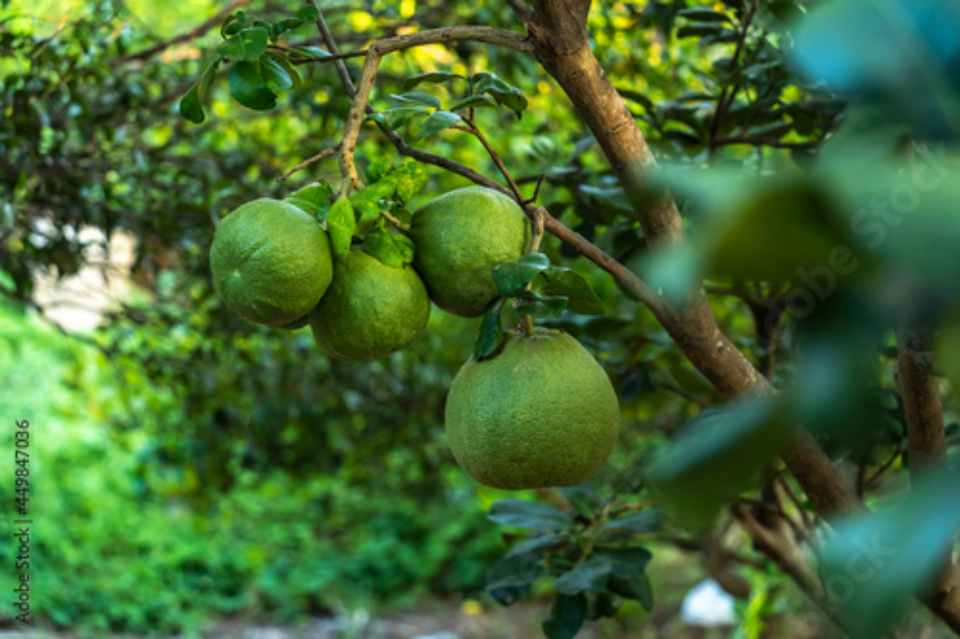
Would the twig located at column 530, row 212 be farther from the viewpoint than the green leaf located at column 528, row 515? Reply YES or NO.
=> NO
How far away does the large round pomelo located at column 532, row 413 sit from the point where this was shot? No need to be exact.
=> 1.13 m
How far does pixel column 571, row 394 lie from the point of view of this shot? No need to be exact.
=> 1.14 m
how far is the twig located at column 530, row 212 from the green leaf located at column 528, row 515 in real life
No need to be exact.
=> 0.54 m
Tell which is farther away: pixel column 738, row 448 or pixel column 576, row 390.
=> pixel column 576, row 390
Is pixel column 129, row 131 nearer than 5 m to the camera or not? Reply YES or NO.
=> YES
